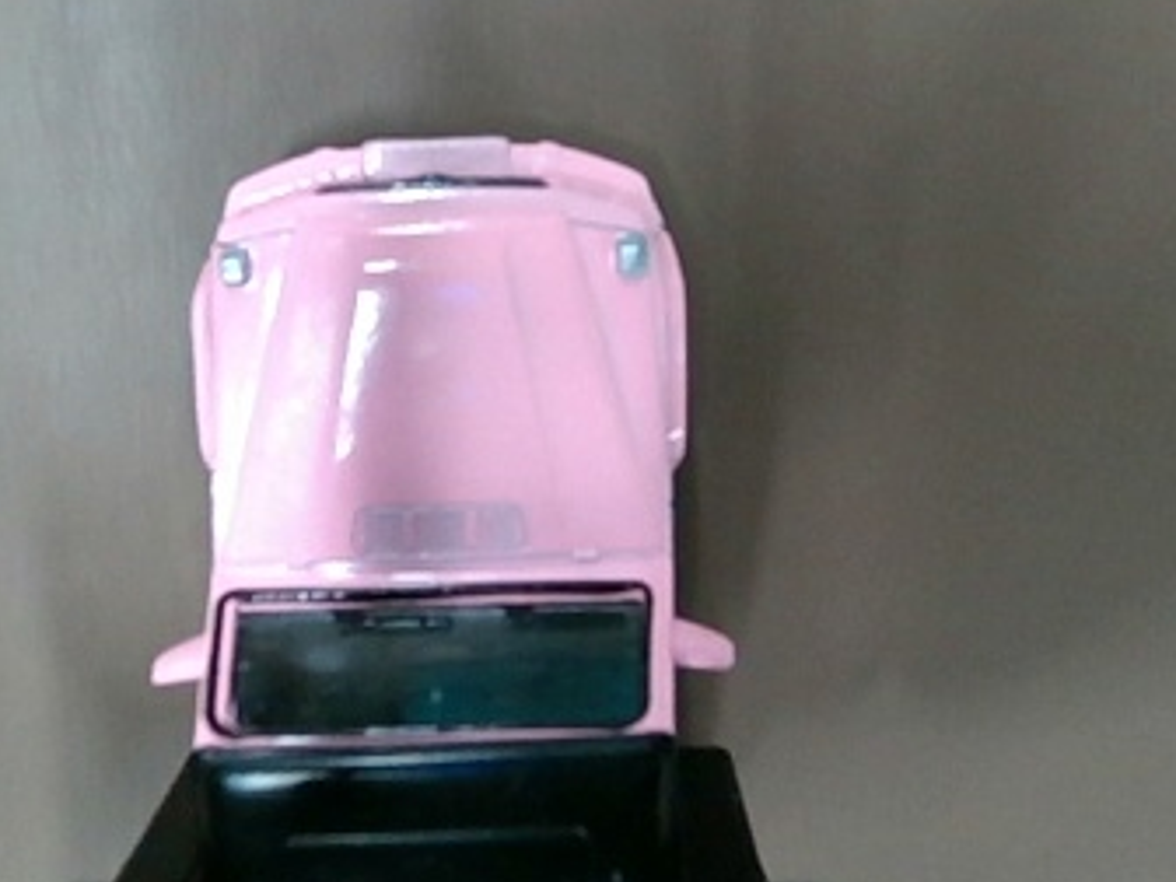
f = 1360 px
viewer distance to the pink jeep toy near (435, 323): 13.9 cm
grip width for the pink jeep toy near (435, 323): 5.1 cm
